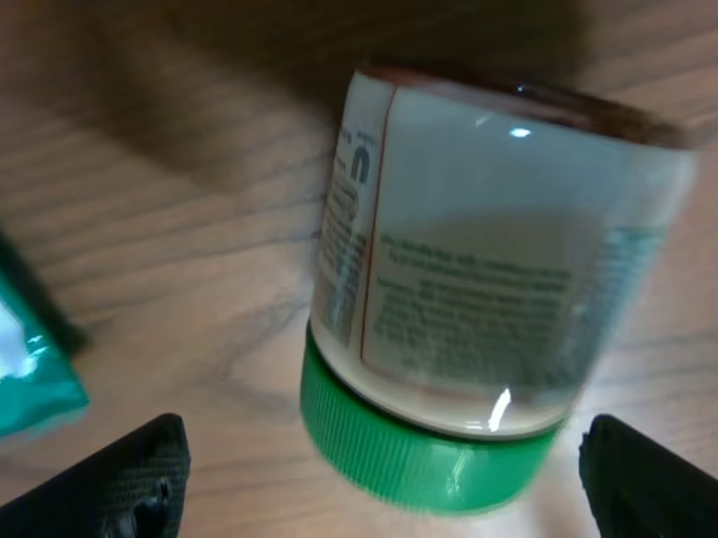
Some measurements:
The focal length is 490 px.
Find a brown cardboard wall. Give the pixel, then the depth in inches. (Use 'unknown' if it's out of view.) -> unknown
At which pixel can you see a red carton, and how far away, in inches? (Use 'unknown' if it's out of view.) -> unknown
